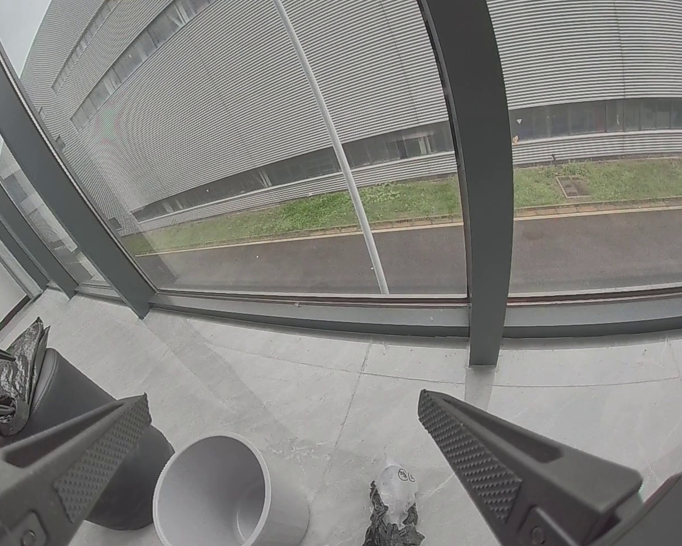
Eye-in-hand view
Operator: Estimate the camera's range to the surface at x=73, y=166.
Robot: The surface at x=73, y=166 sits about 31.0 in away.
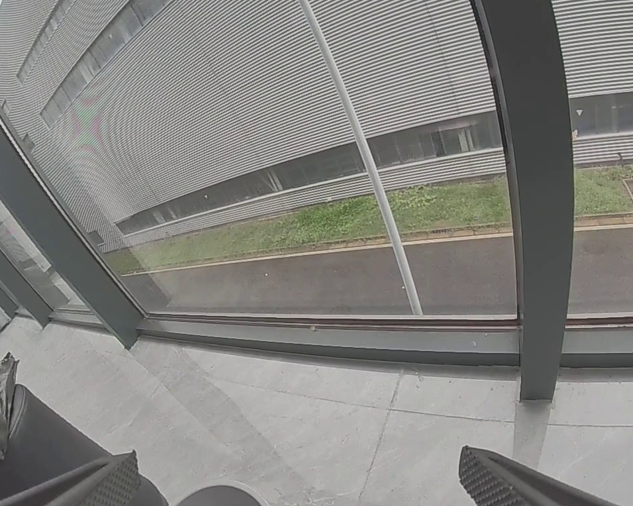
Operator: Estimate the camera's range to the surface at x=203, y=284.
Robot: The surface at x=203, y=284 sits about 40.8 in away.
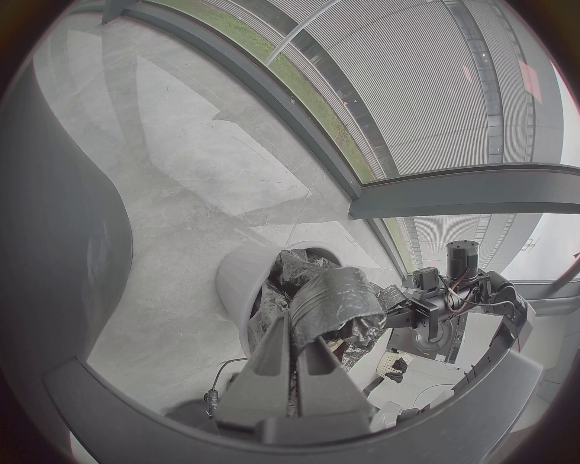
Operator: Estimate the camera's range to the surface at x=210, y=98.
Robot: The surface at x=210, y=98 sits about 13.1 in away.
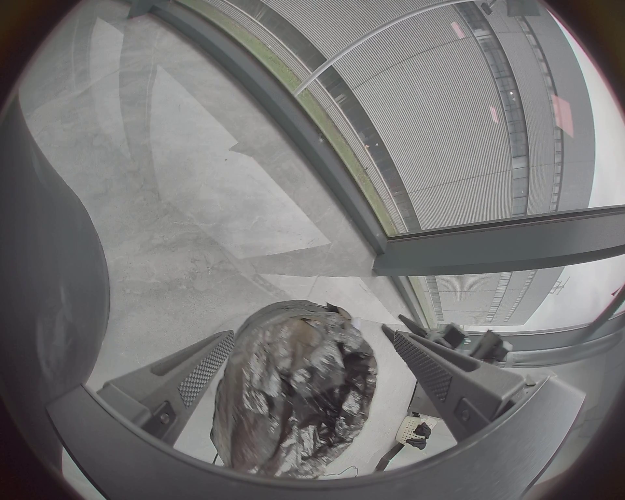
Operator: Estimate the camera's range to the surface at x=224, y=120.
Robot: The surface at x=224, y=120 sits about 12.5 in away.
